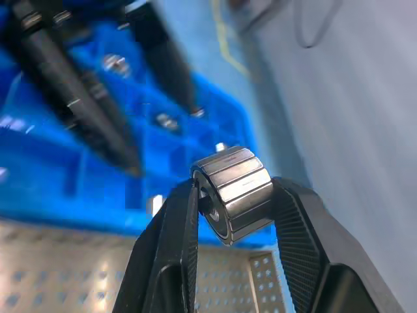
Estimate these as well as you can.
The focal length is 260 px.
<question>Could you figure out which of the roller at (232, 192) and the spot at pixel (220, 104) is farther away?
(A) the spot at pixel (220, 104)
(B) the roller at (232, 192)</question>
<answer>(A)</answer>
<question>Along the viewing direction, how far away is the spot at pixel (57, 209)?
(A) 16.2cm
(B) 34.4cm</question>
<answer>(A)</answer>
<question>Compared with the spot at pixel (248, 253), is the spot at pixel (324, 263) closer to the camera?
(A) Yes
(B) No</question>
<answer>(A)</answer>
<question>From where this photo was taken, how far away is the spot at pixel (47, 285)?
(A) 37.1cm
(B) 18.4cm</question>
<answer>(B)</answer>
